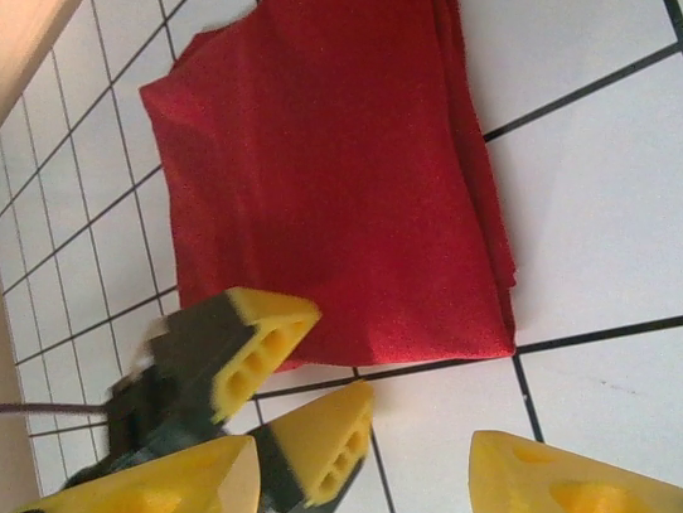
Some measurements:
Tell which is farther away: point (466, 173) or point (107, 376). Point (107, 376) is farther.
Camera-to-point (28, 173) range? Depth: 60.8cm.
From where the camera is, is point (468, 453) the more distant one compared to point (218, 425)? yes
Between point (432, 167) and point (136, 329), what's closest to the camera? I'd say point (432, 167).
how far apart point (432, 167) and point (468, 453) I get 14.5cm.
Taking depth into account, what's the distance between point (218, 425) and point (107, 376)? The distance is about 37.5cm.
